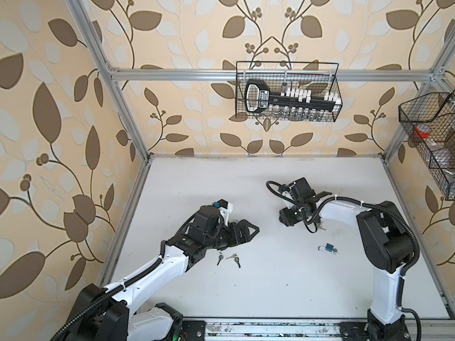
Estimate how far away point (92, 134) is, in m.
0.88
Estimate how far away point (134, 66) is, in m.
0.94
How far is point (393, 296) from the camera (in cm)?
59.3
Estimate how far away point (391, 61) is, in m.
0.91
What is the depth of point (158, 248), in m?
0.57
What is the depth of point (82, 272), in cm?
82.9
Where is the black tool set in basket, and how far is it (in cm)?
(258, 97), 86.0 cm
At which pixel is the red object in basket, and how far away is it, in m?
(422, 130), 0.900 m
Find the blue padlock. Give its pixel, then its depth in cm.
(327, 248), 92.7 cm
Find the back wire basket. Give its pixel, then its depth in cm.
(285, 91), 83.4 cm
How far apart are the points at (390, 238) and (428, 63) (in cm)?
74.5
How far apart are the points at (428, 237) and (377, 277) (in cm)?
56.2
